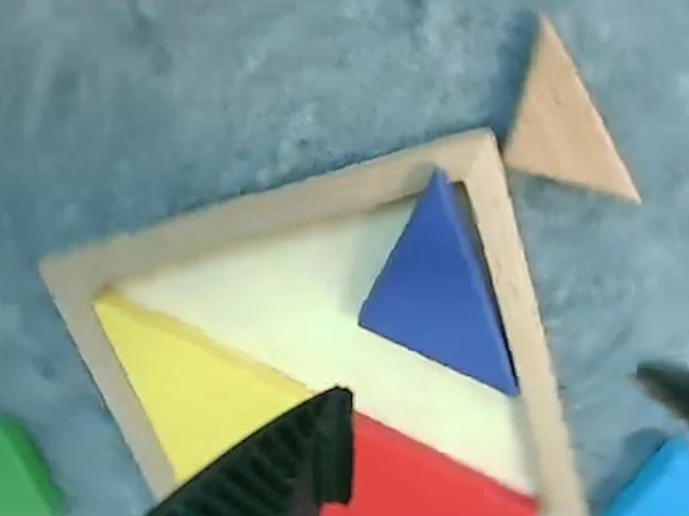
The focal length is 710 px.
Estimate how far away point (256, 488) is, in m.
0.10
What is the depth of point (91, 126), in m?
0.18
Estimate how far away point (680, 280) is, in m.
0.19
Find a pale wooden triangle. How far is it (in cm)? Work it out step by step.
Position in the image: (561, 140)
Opposite edges: (503, 154), (595, 107)
Size in the image = √((595 − 503)² + (154 − 107)²) = 103 px
Actual size ≈ 2.3 cm
Depth = focal length × actual size ÷ size in the image = 710 × 2.3 ÷ 103 = 15.9 cm
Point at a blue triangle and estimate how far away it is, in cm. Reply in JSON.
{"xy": [685, 485], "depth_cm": 19.9}
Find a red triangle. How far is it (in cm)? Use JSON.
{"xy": [416, 496], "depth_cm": 20.6}
